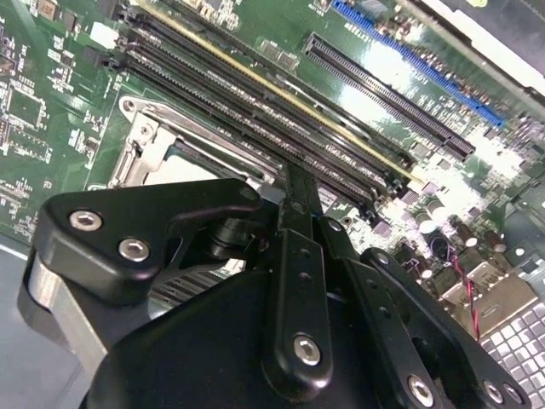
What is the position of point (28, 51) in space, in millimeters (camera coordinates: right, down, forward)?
(-112, -69, 154)

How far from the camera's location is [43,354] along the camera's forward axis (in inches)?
6.87

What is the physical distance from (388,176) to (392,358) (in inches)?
4.33

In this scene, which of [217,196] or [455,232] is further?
[455,232]

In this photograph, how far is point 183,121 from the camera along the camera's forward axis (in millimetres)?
164

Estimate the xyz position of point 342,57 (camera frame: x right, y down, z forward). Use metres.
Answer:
(0.029, -0.059, 0.138)

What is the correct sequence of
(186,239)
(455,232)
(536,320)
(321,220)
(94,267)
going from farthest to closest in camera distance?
(455,232) > (536,320) > (321,220) > (186,239) > (94,267)

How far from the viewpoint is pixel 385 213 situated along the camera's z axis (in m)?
0.16

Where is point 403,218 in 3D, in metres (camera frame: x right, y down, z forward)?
(0.073, 0.009, 0.185)

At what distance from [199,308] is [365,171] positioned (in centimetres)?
12.3

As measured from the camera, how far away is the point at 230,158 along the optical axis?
17.2 cm

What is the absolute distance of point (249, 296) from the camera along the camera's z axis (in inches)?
3.19

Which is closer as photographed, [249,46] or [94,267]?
[94,267]

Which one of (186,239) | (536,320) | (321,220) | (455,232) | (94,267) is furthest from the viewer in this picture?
(455,232)

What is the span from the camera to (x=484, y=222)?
183mm

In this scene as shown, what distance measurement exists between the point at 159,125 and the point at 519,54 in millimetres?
140

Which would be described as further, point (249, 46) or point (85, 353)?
point (249, 46)

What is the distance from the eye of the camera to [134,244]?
0.07 m

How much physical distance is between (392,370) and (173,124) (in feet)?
0.46

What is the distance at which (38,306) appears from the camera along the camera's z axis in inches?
3.05

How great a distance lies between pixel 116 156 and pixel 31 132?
0.04 m

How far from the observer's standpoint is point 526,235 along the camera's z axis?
172mm

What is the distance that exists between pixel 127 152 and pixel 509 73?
0.16 metres
